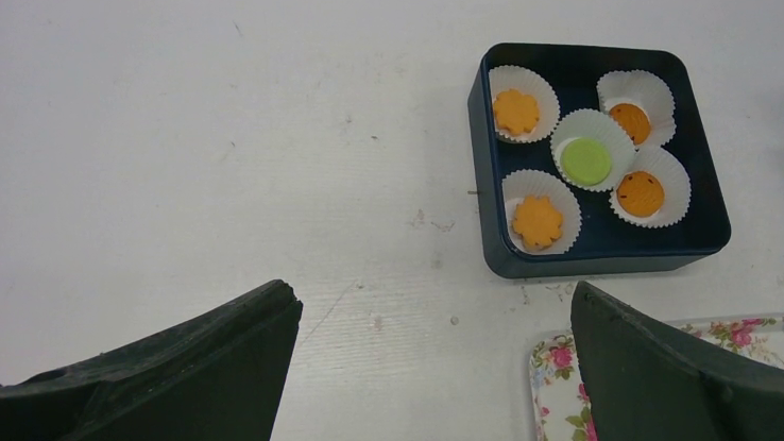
> With the camera turning leftward, would whatever is at the centre of the current view leave the shot earlier or later than the orange round at 641,190?
later
> Pushing the orange round at 641,190 from its right side in the image, would it travel toward the edge or the middle of the photo?
the middle
